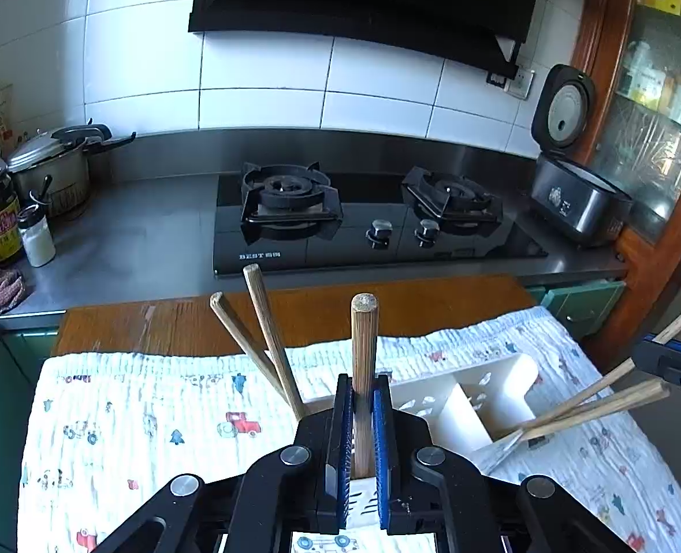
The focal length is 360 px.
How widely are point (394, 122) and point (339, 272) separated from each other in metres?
0.590

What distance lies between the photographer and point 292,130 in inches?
34.64

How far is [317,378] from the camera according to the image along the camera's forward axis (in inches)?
15.44

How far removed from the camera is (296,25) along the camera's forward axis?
2.224ft

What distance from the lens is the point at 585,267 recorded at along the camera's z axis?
0.768 meters

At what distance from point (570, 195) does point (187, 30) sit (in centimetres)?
105.0

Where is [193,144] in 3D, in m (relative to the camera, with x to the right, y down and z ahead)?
(-0.382, -0.341, 0.820)

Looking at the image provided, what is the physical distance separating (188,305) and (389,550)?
39.6 centimetres

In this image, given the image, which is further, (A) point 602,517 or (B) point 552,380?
(B) point 552,380

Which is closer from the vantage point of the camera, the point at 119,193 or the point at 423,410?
the point at 423,410

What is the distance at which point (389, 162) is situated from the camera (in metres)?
1.004

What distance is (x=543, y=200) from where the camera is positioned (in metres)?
0.900

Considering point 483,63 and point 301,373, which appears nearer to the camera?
point 301,373

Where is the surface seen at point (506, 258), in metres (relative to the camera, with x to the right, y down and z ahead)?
(0.363, -0.042, 0.721)

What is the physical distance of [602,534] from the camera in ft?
0.137

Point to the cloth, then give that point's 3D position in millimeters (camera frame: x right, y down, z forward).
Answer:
[129, 443], at (-221, 166, 290)

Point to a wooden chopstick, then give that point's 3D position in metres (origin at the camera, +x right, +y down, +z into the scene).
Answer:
(363, 362), at (0.007, 0.027, 0.110)

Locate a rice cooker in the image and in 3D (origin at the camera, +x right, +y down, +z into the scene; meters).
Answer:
[574, 193], at (0.630, -0.236, 0.800)

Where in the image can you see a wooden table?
(175, 320)

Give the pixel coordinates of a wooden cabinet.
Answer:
(666,95)

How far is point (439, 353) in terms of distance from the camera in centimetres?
44.7

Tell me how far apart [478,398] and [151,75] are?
0.947 m

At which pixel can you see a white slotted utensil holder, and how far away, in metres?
(476, 391), 0.269 metres
